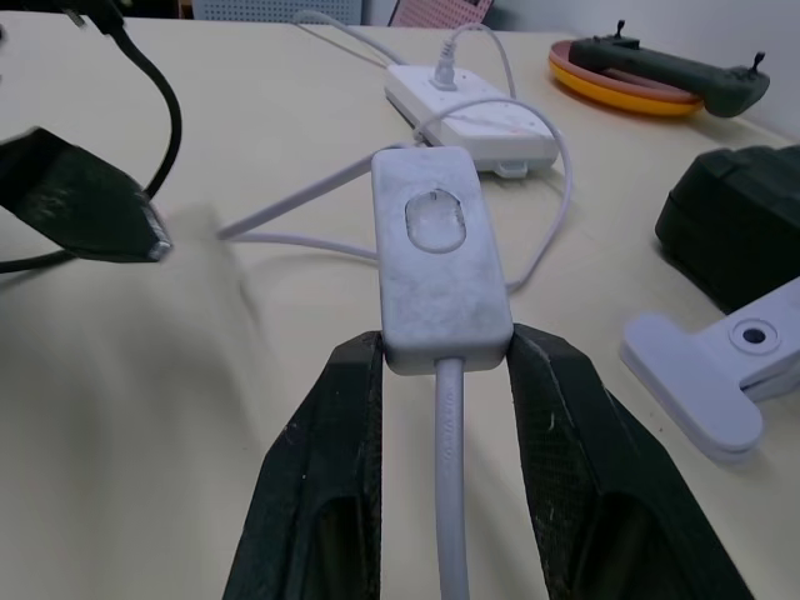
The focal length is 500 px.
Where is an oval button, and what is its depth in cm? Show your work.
Position in the image: (434, 224)
Endpoints: (406, 228), (462, 216)
Span in pixels = sqrt((462 - 406)^2 + (228 - 216)^2) = 57 px
Actual span ≈ 1.2 cm
Depth = focal length * actual span / span in pixels = 500 * 1.2 / 57 = 10.5 cm
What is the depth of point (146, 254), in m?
0.142
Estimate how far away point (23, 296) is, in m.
0.221
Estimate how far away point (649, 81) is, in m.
0.568
